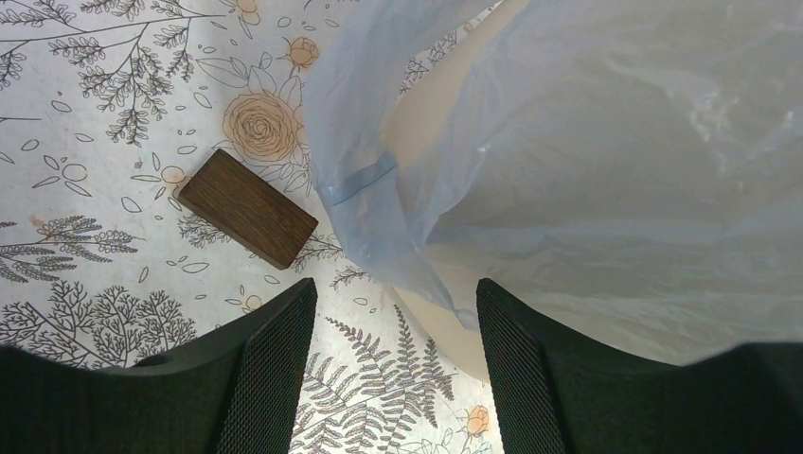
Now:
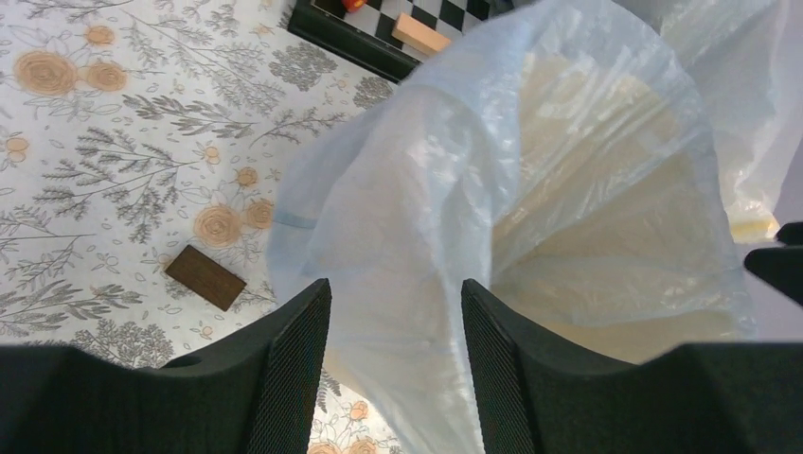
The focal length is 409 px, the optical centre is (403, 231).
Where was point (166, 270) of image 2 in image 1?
[178, 196]
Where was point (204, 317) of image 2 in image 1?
[247, 279]
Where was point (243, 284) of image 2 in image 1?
[313, 222]
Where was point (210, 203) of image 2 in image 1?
[248, 88]
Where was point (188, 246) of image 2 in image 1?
[218, 153]
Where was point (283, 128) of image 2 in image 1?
out of view
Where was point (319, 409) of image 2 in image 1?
[428, 424]
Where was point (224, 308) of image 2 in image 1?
[284, 263]
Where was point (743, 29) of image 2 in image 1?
out of view
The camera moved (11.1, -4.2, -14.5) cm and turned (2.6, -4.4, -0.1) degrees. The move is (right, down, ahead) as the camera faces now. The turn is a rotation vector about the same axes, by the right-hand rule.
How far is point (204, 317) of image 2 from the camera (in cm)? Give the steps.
Same point in image 1: (247, 279)
Lens distortion: small
Without the rotation = (247, 279) rotated by (-2.6, 4.4, 0.1) degrees = (281, 296)
Shift in x = 281 - 204 = 77 px
Pixels from centre = 281 - 403 = -122 px
Depth = (focal length * move right - pixels from centre * move ahead) / shift = (409 * 11.1 - (-122) * (-14.5)) / 77 = (4539.9 - 1769) / 77 = 2770.9 / 77 = 36.0 cm
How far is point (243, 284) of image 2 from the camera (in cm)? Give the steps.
Same point in image 1: (313, 222)
Lens distortion: small
Without the rotation = (313, 222) rotated by (-2.6, 4.4, 0.1) degrees = (345, 240)
Shift in x = 345 - 243 = 102 px
Pixels from centre = 345 - 403 = -58 px
Depth = (focal length * move right - pixels from centre * move ahead) / shift = (409 * 11.1 - (-58) * (-14.5)) / 102 = (4539.9 - 841) / 102 = 3698.9 / 102 = 36.3 cm
